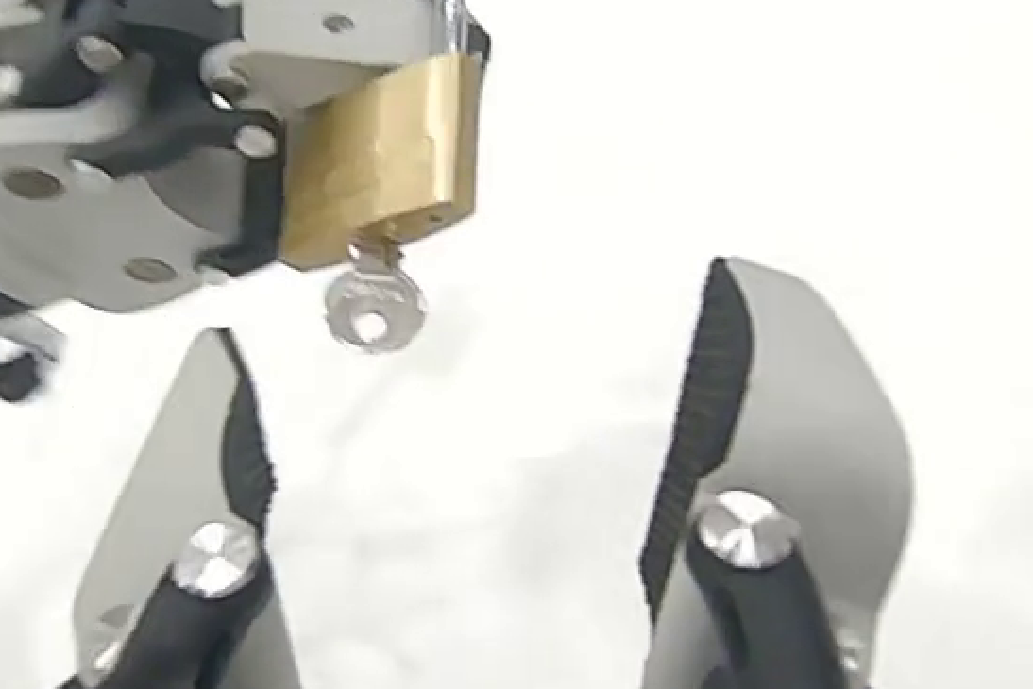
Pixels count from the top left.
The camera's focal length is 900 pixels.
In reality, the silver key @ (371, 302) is 0.9 in wide.
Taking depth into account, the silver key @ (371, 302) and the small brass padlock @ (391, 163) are 1.3 in apart.
